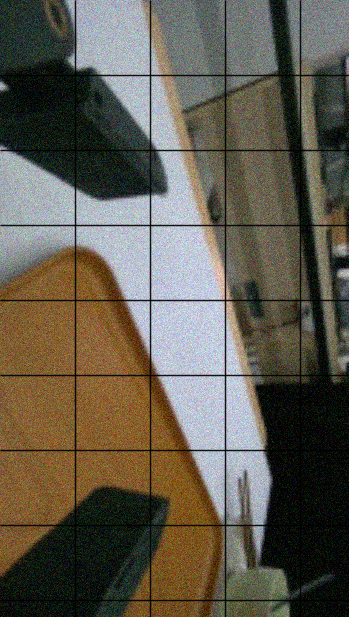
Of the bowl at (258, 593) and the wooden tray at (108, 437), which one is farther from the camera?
the bowl
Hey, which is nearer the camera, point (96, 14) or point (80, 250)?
point (80, 250)
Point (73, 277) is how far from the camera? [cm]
around 20.6 centimeters
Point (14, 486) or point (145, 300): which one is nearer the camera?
point (14, 486)
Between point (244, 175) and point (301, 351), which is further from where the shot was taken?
point (301, 351)
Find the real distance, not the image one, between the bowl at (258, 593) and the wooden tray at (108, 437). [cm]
around 27.9 centimeters
